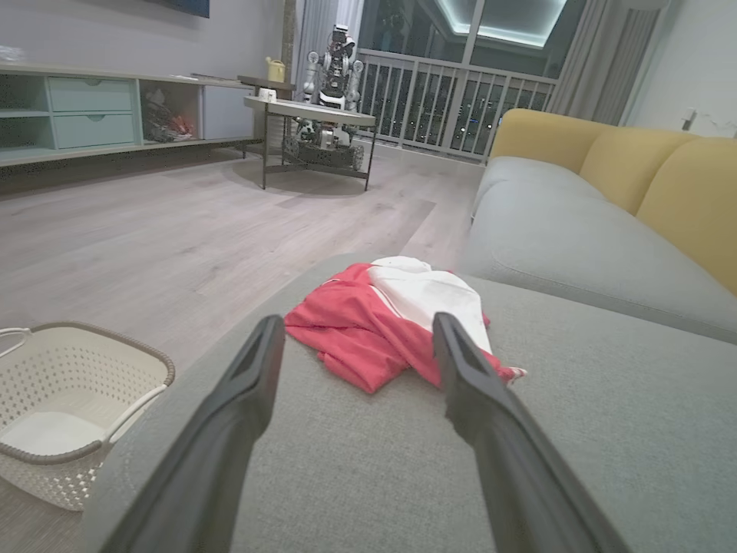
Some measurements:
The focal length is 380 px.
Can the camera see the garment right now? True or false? true
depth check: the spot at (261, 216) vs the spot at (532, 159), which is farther spot at (532, 159)
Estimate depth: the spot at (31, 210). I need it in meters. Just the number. 1.40
